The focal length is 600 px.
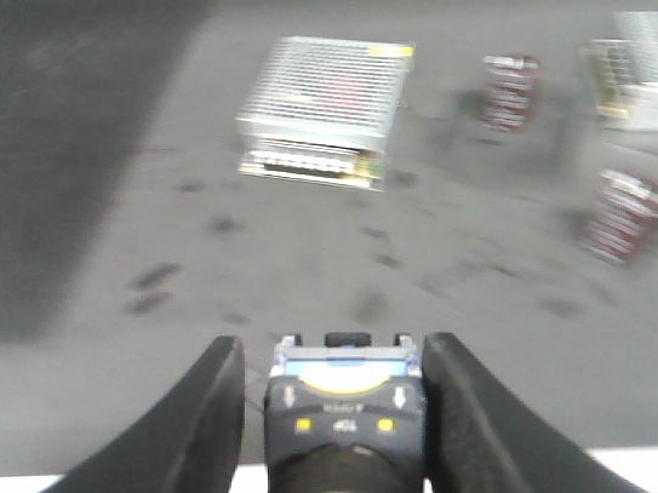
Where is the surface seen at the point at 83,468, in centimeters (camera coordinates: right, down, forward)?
(-2.9, 2.6, 7.1)

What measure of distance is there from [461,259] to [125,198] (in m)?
0.245

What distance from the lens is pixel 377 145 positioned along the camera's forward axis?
0.406 meters

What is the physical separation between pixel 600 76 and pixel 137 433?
499mm

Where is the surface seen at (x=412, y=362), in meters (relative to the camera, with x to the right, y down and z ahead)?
(0.015, 0.020, 0.105)

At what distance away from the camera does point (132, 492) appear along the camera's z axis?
0.215ft

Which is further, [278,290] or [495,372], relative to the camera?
[278,290]

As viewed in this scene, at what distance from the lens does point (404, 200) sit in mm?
416

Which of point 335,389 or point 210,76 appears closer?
point 335,389

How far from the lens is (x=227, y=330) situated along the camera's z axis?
0.360 metres

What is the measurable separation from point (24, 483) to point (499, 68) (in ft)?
1.273

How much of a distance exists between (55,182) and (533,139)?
36.3cm

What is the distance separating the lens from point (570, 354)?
0.333 meters

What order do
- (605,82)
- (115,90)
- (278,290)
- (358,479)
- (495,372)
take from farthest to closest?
1. (115,90)
2. (605,82)
3. (278,290)
4. (495,372)
5. (358,479)

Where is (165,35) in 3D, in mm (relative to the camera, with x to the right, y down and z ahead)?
(-161, -207, 583)

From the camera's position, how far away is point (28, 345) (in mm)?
364

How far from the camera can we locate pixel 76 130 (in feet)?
1.625

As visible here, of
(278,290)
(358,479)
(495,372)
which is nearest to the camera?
(358,479)

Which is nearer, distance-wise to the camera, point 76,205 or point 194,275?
point 194,275

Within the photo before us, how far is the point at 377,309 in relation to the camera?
360mm

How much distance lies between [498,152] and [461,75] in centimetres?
10.0

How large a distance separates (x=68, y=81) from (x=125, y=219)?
0.198 meters

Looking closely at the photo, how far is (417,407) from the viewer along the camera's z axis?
91 mm
